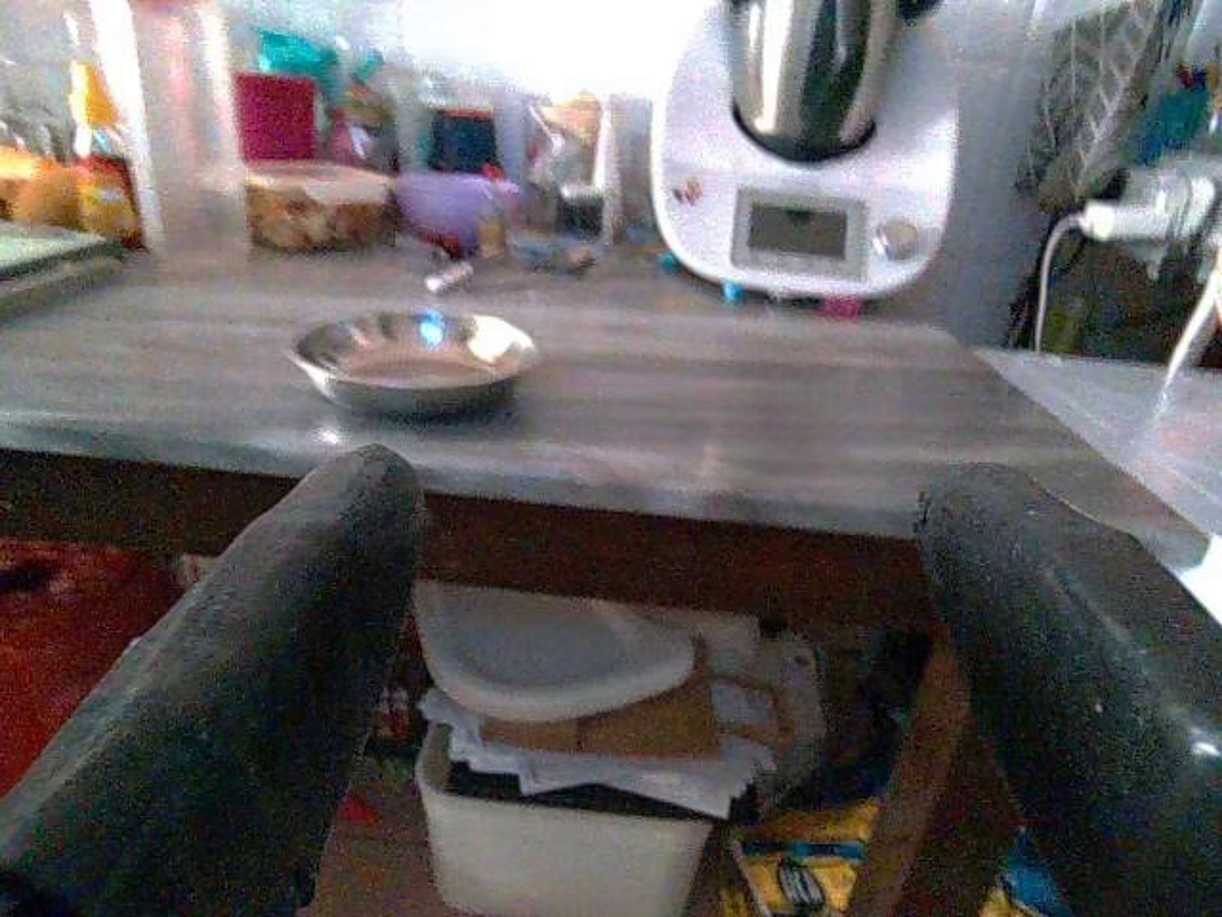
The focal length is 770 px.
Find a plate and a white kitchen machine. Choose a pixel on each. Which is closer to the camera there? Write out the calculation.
Plate: at (409, 363), depth ≈ 47.9 cm
White kitchen machine: at (808, 113), depth ≈ 72.2 cm
Comparison: 47.9 < 72.2
Closer: plate
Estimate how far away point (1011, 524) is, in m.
0.08
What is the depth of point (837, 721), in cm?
98.8
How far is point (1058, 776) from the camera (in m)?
0.07
